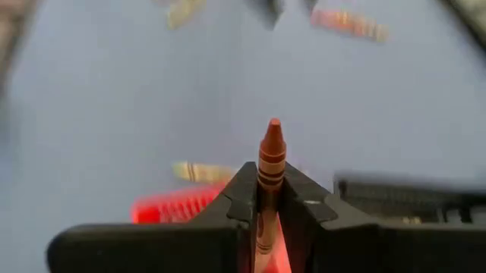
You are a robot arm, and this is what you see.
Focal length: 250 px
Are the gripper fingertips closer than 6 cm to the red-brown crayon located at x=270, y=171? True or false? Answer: true
